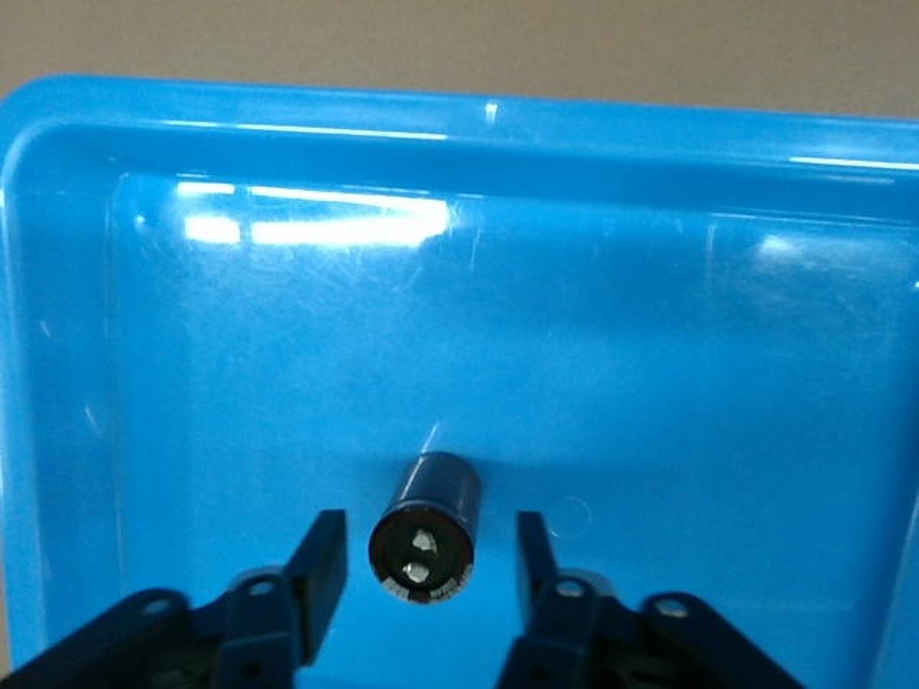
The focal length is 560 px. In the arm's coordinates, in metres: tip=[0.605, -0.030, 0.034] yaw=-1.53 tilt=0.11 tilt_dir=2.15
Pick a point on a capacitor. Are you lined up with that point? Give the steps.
Capacitor: pixel (422, 538)
Going straight down, the gripper lands at: (429, 561)
Error right in the image: about 0.000 m
Error up in the image: about 0.011 m
Image right, in the arm's axes = (cos(yaw), sin(yaw)) = (cos(-1.53), sin(-1.53)) = (0.041, -0.999)
Image up, in the arm's axes = (-sin(yaw), cos(yaw)) = (0.999, 0.041)
Move = error right * image right + error up * image up = 0.000 * (0.041, -0.999) + 0.011 * (0.999, 0.041) = (0.011, 0.000) m
Target = tip + move = (0.605, -0.030) + (0.011, 0.000) = (0.616, -0.030) m
Length of the move = sqrt(0.011^2 + 0.000^2) = 0.011 m
Lined up (within 0.02 m)? 0.011 < 0.02, so yes
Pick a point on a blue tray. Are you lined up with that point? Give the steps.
Blue tray: pixel (273, 293)
Going straight down, the gripper lands at: (429, 561)
Error right in the image: about -0.058 m
Error up in the image: about 0.078 m
Image right, in the arm's axes = (cos(yaw), sin(yaw)) = (cos(-1.53), sin(-1.53)) = (0.041, -0.999)
Image up, in the arm's axes = (-sin(yaw), cos(yaw)) = (0.999, 0.041)
Move = error right * image right + error up * image up = -0.058 * (0.041, -0.999) + 0.078 * (0.999, 0.041) = (0.076, 0.061) m
Target = tip + move = (0.605, -0.030) + (0.076, 0.061) = (0.681, 0.031) m
Length of the move = sqrt(0.076^2 + 0.061^2) = 0.097 m
Lined up (within 0.02 m)? 0.097 >= 0.02, so no
